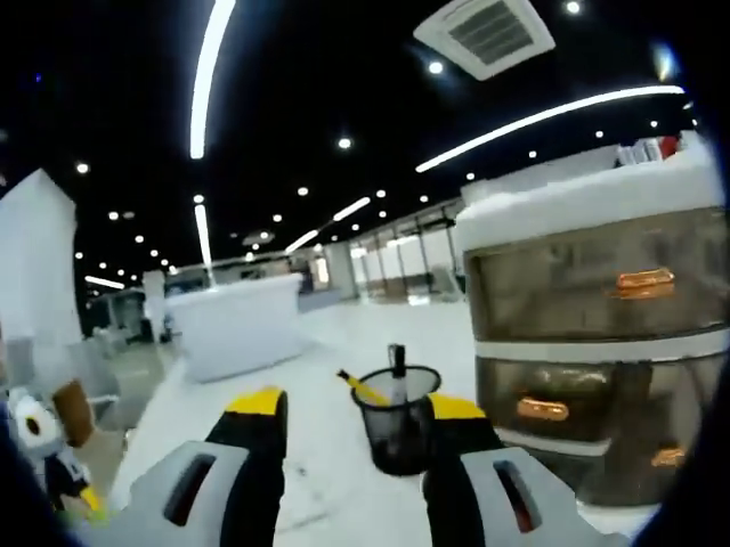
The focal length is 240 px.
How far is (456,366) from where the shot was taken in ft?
1.358

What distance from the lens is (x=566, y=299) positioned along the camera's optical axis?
9.0 cm

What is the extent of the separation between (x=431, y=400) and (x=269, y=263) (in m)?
6.014

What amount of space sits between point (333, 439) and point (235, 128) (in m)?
2.894

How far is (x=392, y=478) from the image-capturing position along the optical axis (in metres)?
0.184

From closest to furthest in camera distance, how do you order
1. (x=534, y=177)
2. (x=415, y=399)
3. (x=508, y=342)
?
(x=508, y=342) → (x=415, y=399) → (x=534, y=177)

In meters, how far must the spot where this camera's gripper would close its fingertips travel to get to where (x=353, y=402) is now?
0.285

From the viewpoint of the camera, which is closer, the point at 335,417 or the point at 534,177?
the point at 335,417

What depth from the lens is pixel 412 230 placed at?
18.127 ft

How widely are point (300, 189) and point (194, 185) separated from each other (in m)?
1.891

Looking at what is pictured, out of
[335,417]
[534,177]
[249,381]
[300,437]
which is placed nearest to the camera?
[300,437]

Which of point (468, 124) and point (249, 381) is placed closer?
point (249, 381)

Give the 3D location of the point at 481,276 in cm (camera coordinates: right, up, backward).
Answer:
(7.6, 0.4, -13.5)

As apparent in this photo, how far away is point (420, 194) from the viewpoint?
5111 mm

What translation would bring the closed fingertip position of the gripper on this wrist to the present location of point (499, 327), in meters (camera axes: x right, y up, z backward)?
(0.075, 0.027, -0.002)

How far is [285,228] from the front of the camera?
17.732 feet

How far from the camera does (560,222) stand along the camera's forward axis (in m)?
0.085

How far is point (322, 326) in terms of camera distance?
1.142m

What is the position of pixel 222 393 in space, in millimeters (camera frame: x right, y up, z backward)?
(-320, -263, -461)

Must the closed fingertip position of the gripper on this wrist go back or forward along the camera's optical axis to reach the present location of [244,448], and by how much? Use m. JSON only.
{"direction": "back", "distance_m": 0.072}

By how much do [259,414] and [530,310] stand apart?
0.143 m

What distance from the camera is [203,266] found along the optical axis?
208.42 inches

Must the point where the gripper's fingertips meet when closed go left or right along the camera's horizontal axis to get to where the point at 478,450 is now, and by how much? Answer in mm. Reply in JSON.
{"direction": "right", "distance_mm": 27}

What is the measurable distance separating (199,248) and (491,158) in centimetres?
700.6

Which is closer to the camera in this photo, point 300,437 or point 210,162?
point 300,437

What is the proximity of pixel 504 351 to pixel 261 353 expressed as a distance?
634 millimetres

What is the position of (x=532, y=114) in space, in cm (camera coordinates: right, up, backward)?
(250.1, 242.3, -214.9)
